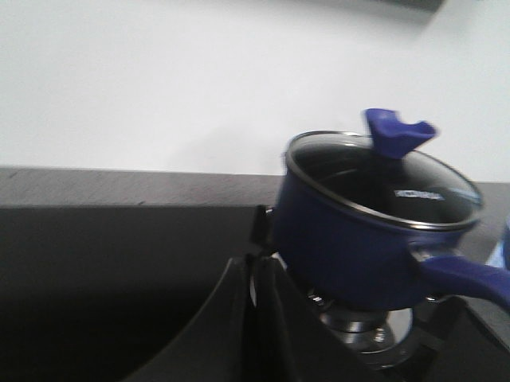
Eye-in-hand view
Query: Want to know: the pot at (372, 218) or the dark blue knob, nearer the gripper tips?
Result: the pot
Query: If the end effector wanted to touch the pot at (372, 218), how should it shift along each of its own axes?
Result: 0.082 m right, 0.049 m down, 0.141 m forward
